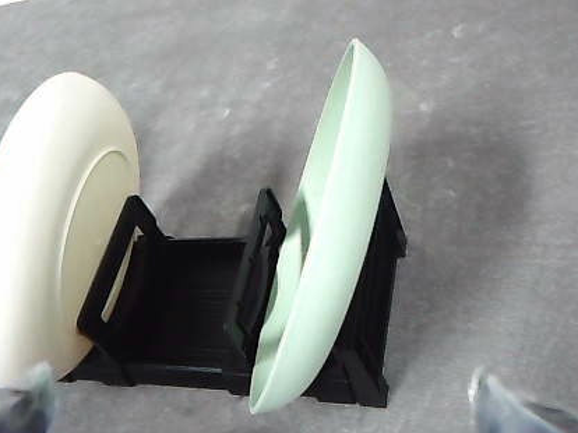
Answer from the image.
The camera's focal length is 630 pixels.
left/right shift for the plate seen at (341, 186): 30 mm to the right
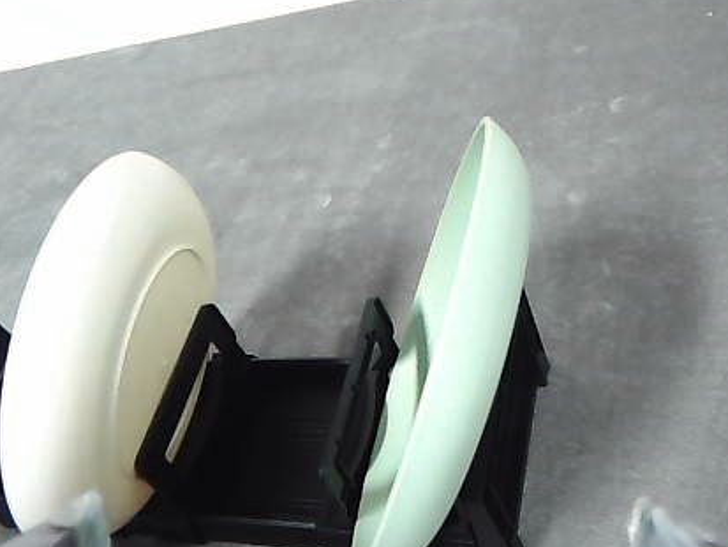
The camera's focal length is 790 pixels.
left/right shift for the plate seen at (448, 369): 24 mm to the right
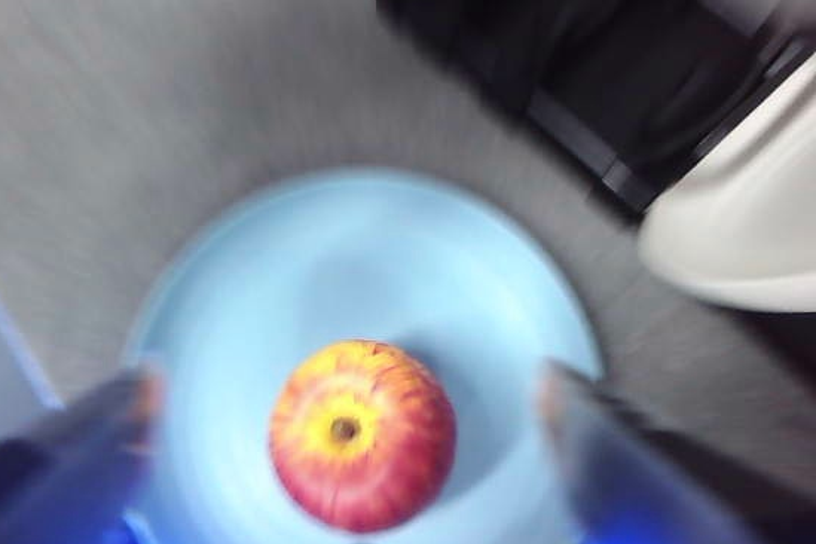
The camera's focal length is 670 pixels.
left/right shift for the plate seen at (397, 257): 22 mm to the right
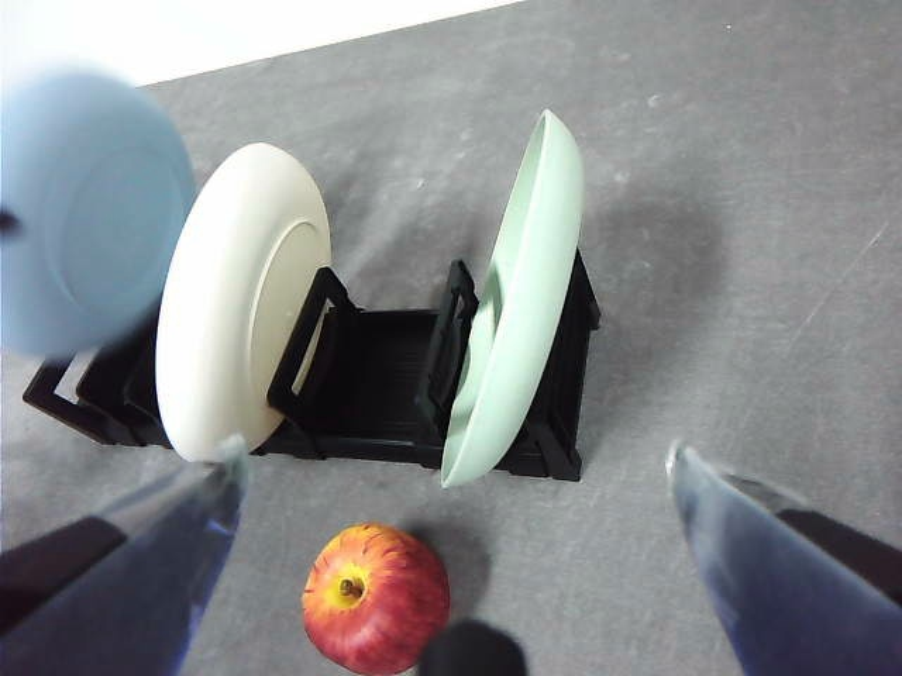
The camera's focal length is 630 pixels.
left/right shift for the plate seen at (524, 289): 25 mm to the right
